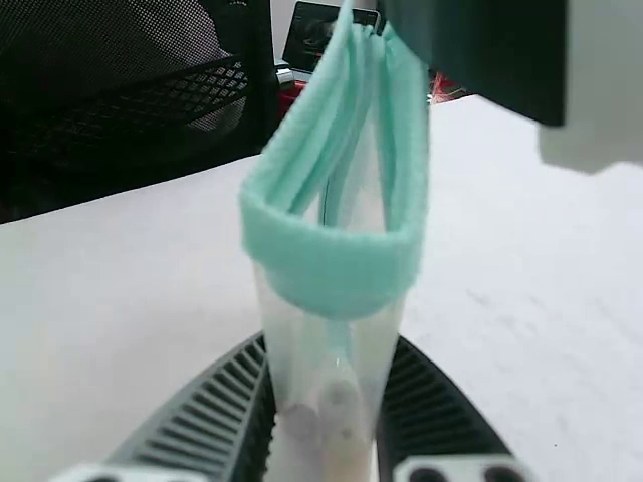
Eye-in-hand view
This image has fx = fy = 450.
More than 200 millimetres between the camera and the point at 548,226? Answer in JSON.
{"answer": true}
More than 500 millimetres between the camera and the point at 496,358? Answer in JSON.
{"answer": false}
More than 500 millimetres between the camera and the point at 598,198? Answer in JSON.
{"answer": false}
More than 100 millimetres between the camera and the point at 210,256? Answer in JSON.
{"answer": true}
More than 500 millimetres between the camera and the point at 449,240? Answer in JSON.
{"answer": false}
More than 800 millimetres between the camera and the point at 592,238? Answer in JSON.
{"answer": false}
